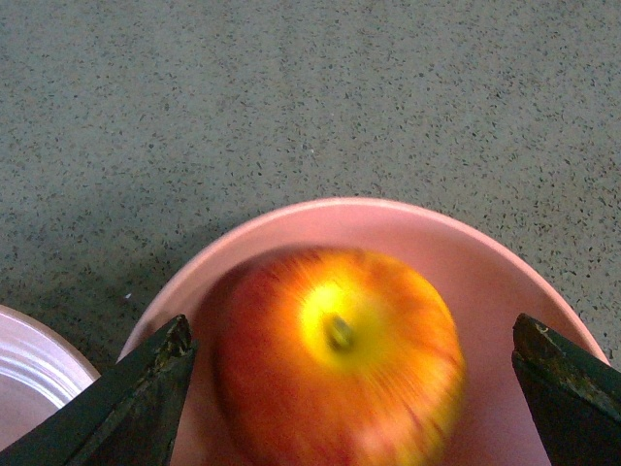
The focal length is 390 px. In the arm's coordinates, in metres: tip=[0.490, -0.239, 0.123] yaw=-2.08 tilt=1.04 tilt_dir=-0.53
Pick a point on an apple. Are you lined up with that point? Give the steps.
Apple: pixel (334, 374)
Where the gripper would land if it went straight down: (344, 319)
Error right in the image ≈ -0.003 m
Error up in the image ≈ -0.014 m
Image right, in the arm's axes = (cos(yaw), sin(yaw)) = (cos(-2.08), sin(-2.08)) = (-0.487, -0.873)
Image up, in the arm's axes = (-sin(yaw), cos(yaw)) = (0.873, -0.487)
Move = error right * image right + error up * image up = -0.003 * (-0.487, -0.873) + (-0.014) * (0.873, -0.487) = (-0.011, 0.009) m
Goal = tip + move = (0.490, -0.239) + (-0.011, 0.009) = (0.479, -0.230) m
Distance to move = sqrt((-0.011)^2 + 0.009^2) = 0.014 m
Lined up (within 0.02 m)? 0.014 < 0.02, so yes
